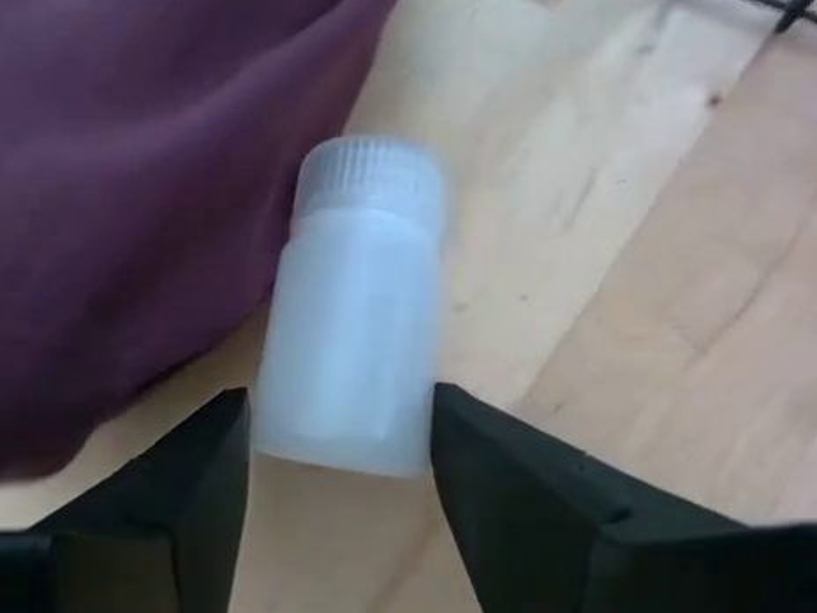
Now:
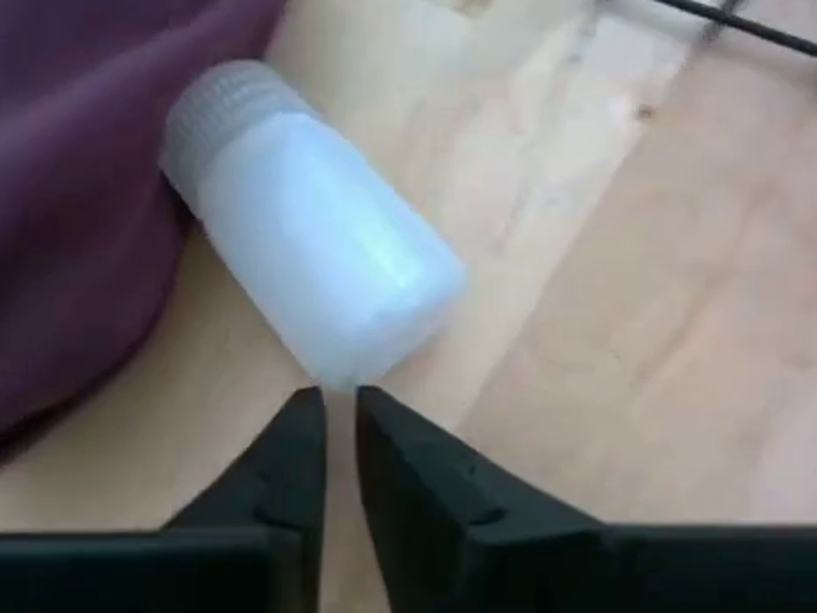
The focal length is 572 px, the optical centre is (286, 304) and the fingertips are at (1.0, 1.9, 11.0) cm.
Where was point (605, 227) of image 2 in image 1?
[671, 207]
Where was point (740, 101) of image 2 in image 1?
[811, 91]
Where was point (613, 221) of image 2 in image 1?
[679, 202]
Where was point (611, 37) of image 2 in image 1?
[684, 29]
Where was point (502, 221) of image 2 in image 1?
[572, 199]
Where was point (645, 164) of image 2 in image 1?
[712, 149]
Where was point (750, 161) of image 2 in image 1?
out of view
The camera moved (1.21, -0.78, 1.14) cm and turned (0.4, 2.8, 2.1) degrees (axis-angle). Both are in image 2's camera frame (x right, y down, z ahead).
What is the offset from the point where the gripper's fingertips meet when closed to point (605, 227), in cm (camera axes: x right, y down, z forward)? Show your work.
Same point in image 1: (671, 207)
Lens distortion: small
With the camera's turn undone = (671, 207) rotated by (-0.4, -2.8, -2.1) degrees = (628, 201)
Parallax in y = 201 - 227 = -26 px
Pixels from centre = 201 - 304 = -103 px
Depth = (focal length · move down - pixels from centre · move ahead) / parallax = (572 · (-0.78) - (-103) · 1.14) / (-26) = (-446.16 - (-117.42)) / (-26) = -328.74 / (-26) = 12.6 cm
Right of the camera = (x - centre x) · depth / focal length = (605 - 286) · 12.6 / 572 = 7.0 cm
Down from the camera = (y - centre y) · depth / focal length = (227 - 304) · 12.6 / 572 = -1.7 cm
From the fingertips = (right, down, depth) - fingertips = (7.0, -1.7, 12.6) - (1.0, 1.9, 11.0) = (6.0, -3.6, 1.6) cm
If I closed now, would that point be between the fingertips? no
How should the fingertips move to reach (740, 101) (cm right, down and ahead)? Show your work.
Same point in image 1: (811, 91)
Lens distortion: small, but the shift is too small to rely on once the turn is undone
Depth ≈ 13.1 cm
Right of the camera = (x - centre x) · depth / focal length = (740 - 286) · 13.1 / 572 = 10.4 cm
Down from the camera = (y - centre y) · depth / focal length = (101 - 304) · 13.1 / 572 = -4.6 cm
From the fingertips = (right, down, depth) - fingertips = (10.4, -4.6, 13.1) - (1.0, 1.9, 11.0) = (9.4, -6.5, 2.1) cm
If I closed now, would that point be between the fingertips? no
